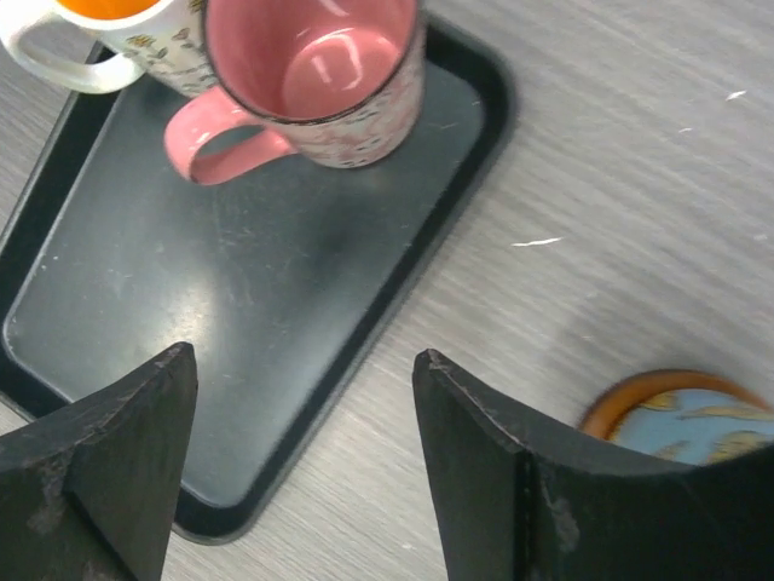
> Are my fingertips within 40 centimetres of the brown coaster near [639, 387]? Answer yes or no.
Yes
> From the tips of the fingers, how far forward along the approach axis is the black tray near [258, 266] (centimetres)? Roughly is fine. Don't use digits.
Fifteen centimetres
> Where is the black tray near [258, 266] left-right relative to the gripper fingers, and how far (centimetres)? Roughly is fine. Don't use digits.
Left by three centimetres
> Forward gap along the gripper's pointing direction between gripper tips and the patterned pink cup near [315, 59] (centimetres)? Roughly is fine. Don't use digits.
Twenty-two centimetres
